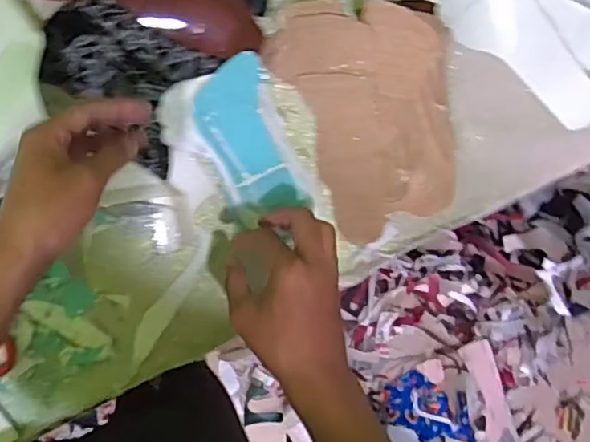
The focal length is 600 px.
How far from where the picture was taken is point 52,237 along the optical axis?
37.3cm

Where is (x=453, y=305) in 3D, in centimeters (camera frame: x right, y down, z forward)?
(36.8, 19.4, 148.2)

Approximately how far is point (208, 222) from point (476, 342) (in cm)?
109.6

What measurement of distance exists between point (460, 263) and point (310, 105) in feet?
3.196

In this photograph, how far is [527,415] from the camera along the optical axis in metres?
1.568

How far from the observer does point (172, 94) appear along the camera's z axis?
533 mm

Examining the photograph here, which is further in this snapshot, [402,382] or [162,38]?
[402,382]

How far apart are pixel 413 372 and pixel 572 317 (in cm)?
40.2

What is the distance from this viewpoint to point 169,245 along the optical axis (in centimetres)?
57.3

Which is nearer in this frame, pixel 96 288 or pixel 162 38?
pixel 162 38

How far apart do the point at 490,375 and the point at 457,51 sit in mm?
1112

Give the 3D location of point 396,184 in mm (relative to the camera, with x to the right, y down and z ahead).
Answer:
(92, -34, 569)

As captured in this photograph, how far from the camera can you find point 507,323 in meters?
1.493

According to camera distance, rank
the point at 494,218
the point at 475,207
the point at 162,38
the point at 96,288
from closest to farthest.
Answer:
the point at 162,38 → the point at 96,288 → the point at 475,207 → the point at 494,218

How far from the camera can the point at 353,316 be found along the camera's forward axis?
1434mm

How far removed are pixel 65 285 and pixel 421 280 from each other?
102.8 centimetres

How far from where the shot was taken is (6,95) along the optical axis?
46.6cm

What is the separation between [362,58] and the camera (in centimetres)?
55.7

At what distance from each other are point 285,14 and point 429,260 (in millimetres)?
982

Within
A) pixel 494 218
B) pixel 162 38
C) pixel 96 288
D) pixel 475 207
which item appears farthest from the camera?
pixel 494 218

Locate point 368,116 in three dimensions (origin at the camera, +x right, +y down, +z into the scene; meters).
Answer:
(0.067, -0.097, 0.560)

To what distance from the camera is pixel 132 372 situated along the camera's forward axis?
0.575m

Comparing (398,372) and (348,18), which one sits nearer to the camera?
(348,18)
